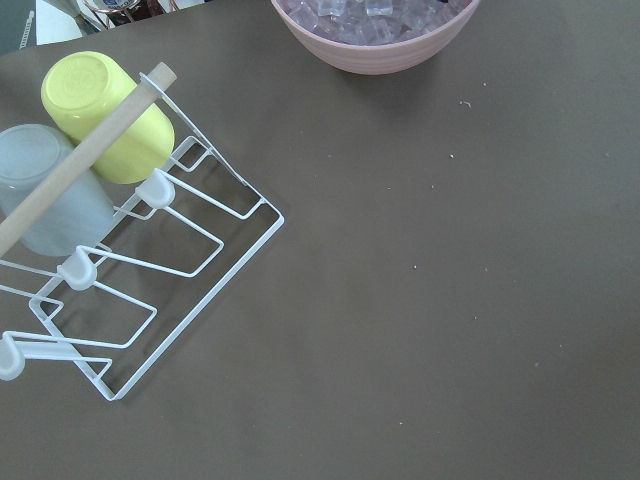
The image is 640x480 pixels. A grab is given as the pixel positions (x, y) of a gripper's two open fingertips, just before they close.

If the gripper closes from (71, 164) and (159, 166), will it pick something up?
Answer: No

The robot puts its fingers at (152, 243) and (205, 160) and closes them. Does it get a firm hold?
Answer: Yes

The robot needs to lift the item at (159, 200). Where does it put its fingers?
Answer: [[128, 195], [222, 188]]

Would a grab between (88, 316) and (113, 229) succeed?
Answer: Yes

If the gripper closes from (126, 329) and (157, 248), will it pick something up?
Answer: No

